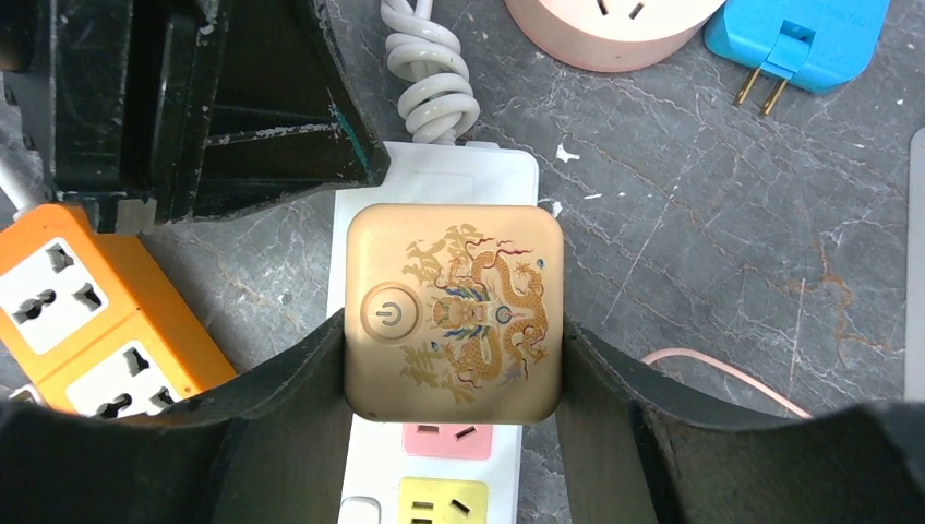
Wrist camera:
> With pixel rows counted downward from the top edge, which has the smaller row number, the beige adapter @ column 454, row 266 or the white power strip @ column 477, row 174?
The white power strip.
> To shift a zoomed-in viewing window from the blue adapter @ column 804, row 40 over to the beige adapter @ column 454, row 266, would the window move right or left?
Left.
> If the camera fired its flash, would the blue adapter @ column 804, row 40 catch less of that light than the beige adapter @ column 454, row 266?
Yes.
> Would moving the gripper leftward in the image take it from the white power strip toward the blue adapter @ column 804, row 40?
No.
